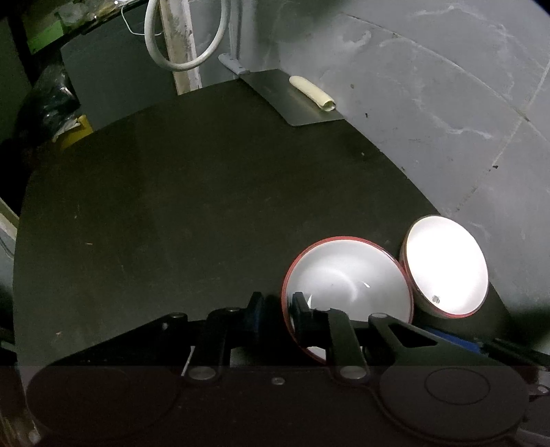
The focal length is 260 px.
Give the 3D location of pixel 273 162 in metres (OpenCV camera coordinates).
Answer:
(-0.008, -0.080, 0.271)

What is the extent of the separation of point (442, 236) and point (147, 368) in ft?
0.73

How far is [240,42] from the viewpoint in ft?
1.53

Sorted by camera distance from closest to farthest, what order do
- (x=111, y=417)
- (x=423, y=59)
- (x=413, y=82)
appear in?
1. (x=111, y=417)
2. (x=423, y=59)
3. (x=413, y=82)

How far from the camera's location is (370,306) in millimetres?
179

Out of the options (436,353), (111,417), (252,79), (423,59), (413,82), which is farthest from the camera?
(252,79)

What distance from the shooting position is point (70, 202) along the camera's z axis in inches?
9.48

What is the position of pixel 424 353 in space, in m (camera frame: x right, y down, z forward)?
(0.044, 0.035, 0.063)

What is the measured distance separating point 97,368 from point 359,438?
2.72 inches

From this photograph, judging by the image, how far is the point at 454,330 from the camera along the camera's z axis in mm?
179

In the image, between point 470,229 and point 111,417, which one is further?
point 470,229

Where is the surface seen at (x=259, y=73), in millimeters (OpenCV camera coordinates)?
(-35, -278, 375)

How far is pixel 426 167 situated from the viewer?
9.48 inches

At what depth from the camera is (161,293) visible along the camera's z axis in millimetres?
193

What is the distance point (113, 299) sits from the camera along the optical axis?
0.19 metres

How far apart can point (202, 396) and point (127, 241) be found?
21.5 cm

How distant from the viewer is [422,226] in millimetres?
189

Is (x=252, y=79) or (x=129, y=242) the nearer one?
(x=129, y=242)

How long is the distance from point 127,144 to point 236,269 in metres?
0.25

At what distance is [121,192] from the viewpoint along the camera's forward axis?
248 mm

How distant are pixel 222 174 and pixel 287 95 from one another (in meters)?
0.18

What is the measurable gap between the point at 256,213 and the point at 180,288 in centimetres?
9.6

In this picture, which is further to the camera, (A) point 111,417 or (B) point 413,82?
(B) point 413,82
